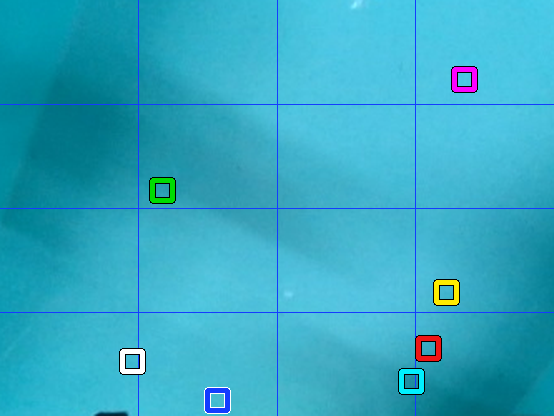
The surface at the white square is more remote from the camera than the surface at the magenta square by 0.065 m.
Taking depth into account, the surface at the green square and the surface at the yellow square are 0.112 m apart.
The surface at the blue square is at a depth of 0.274 m.
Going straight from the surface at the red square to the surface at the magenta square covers 0.106 m.
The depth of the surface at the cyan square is 0.255 m.
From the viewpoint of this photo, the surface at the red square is 0.248 m away.
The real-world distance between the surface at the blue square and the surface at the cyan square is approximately 0.081 m.
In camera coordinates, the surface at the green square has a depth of 0.242 m.
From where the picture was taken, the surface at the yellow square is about 0.238 m away.
